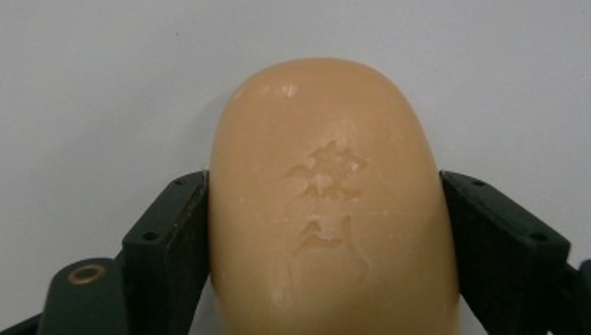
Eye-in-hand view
Is point (x=511, y=107) or is point (x=169, y=288) the farther one from the camera?
Point (x=511, y=107)
How far is point (x=311, y=185) to point (x=169, y=288)? [mm]
33 millimeters
From the camera's point of view, how much farther is point (x=407, y=23) than point (x=412, y=217)? [mm]
60 millimeters
Guess how far point (x=222, y=84) is from the lens. [mm]
127 millimeters
From the camera's point of view, is point (x=311, y=185) or point (x=96, y=149) farther away?
Point (x=96, y=149)
Point (x=96, y=149) is how far from point (x=412, y=217)? [mm]
97 millimeters
What distance separates point (x=407, y=23) from point (x=511, y=107)? [mm]
46 millimeters
